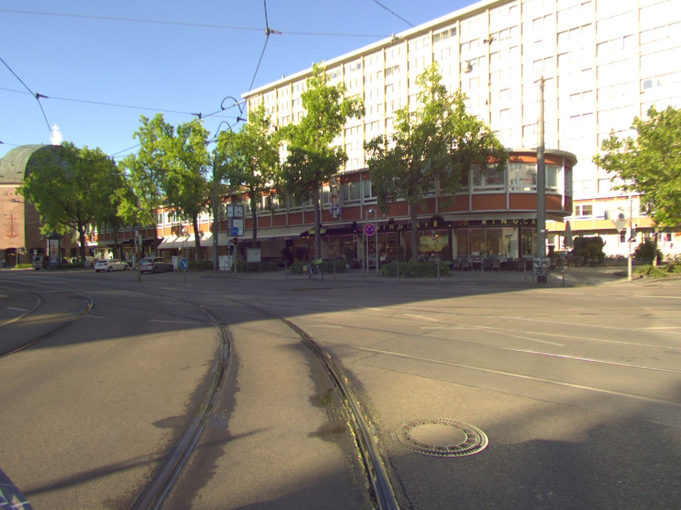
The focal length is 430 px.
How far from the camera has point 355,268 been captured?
36500 mm

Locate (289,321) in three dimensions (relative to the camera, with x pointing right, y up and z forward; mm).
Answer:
(-1191, -1516, 10064)

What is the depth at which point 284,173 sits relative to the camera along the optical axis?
32348 millimetres

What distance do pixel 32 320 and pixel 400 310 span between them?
986cm

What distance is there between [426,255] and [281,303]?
2559 centimetres

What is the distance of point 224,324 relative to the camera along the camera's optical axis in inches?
390

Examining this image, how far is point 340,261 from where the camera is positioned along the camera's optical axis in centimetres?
3915

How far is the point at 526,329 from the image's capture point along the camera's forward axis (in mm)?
8509

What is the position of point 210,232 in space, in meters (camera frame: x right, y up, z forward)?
(-15.10, 2.54, 49.69)

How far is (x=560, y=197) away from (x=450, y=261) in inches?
335

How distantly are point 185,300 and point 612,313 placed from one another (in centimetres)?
1341

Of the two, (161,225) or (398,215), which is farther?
(161,225)

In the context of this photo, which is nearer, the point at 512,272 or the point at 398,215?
the point at 512,272

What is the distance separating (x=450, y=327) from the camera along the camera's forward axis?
8.92m

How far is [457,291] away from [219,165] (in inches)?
1026

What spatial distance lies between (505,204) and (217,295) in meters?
20.2

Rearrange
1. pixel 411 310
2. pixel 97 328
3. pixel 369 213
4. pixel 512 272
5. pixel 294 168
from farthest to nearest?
pixel 369 213
pixel 294 168
pixel 512 272
pixel 411 310
pixel 97 328

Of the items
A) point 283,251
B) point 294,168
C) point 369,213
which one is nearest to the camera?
point 294,168

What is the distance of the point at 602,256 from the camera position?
39.0m

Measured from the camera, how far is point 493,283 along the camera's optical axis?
22167 millimetres

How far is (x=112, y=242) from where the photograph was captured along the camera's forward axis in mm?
57107

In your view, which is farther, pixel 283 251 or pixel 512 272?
pixel 283 251

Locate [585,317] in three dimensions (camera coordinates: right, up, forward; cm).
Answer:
(550, -135, 993)
